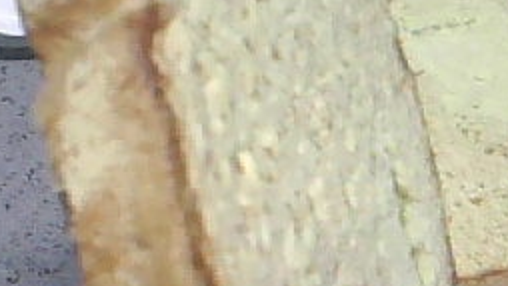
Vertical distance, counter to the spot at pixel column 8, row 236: 0 centimetres
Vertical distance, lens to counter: 29 centimetres
